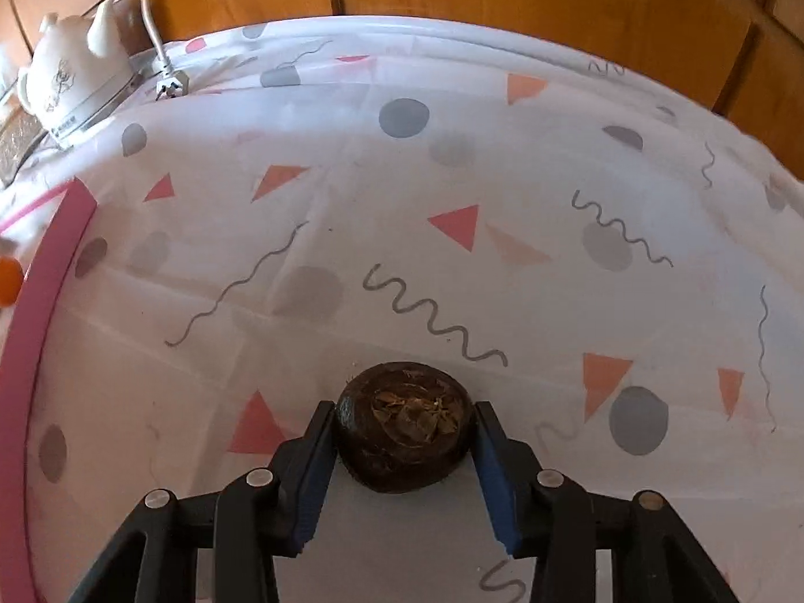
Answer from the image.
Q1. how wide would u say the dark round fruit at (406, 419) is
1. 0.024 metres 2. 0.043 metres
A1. 2.

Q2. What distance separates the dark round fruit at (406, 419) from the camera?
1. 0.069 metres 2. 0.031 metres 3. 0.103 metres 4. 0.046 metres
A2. 3.

